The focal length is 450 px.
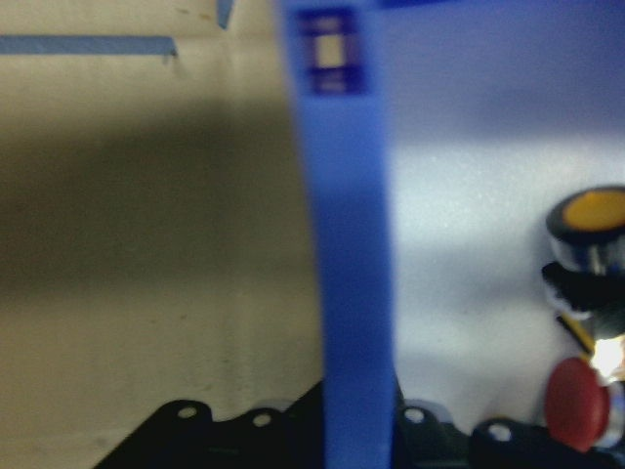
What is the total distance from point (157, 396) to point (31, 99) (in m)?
0.188

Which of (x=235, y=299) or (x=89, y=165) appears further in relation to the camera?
(x=235, y=299)

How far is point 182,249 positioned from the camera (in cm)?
27.0

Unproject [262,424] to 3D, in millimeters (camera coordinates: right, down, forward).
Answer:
(-13, 45, 108)

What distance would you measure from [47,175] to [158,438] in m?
0.202

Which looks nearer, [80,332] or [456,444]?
[456,444]

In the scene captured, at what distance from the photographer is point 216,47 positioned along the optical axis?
0.251 m

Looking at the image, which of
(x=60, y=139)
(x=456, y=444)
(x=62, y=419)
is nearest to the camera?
(x=456, y=444)

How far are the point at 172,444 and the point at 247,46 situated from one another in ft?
0.706

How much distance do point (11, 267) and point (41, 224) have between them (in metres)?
0.031

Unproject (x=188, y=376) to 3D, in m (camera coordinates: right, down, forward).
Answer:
(-0.081, 0.090, 0.288)

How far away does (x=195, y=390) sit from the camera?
0.290m

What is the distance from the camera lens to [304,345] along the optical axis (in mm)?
295

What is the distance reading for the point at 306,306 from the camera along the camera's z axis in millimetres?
290

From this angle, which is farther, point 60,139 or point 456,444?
point 60,139

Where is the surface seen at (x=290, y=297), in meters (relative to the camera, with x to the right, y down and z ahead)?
(-0.017, 0.040, 0.287)

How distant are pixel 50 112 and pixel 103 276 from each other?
9.5 centimetres

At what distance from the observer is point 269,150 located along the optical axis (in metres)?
0.266

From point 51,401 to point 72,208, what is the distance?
0.122 meters

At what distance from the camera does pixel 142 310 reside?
274 mm

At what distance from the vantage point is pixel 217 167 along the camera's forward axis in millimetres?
263

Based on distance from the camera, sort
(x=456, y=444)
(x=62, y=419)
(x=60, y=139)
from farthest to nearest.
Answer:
1. (x=62, y=419)
2. (x=60, y=139)
3. (x=456, y=444)

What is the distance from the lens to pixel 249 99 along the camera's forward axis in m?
0.259
